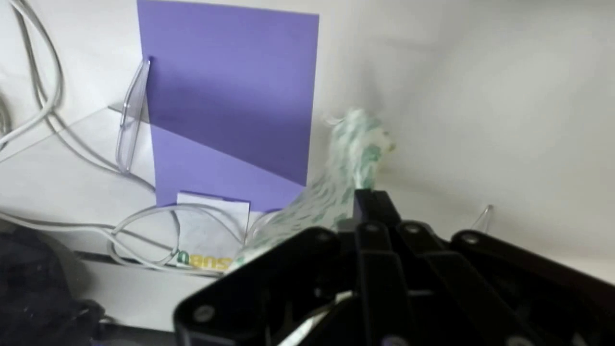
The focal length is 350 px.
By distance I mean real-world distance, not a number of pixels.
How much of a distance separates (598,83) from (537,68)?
0.099 meters

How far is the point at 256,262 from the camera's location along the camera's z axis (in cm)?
10.6

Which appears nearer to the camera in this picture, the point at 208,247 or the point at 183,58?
the point at 183,58

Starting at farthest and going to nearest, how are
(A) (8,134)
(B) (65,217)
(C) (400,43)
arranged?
1. (B) (65,217)
2. (A) (8,134)
3. (C) (400,43)

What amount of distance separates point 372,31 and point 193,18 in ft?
0.846

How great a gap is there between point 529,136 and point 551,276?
552 mm

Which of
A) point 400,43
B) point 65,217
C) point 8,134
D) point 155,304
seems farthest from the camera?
point 155,304

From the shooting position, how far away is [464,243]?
11.8cm

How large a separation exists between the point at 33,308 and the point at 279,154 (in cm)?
51.2

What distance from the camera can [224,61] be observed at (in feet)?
1.735

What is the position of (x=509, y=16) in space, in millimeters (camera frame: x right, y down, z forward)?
(282, -224, 497)

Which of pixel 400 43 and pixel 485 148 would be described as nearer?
pixel 400 43

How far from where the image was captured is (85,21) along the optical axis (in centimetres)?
50.7

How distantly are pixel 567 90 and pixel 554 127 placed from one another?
59mm

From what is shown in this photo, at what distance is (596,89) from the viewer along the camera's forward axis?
1.757 feet

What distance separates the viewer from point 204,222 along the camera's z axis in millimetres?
626

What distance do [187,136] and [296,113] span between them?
0.603ft

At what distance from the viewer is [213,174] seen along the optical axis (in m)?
0.601

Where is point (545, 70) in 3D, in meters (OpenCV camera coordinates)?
(0.351, -0.155, 0.526)

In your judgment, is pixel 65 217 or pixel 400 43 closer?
pixel 400 43

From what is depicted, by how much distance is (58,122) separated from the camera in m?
0.566

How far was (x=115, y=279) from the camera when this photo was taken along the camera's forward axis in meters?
0.693

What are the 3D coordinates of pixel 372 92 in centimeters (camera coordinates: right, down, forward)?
(9.8, -12.7, 54.2)
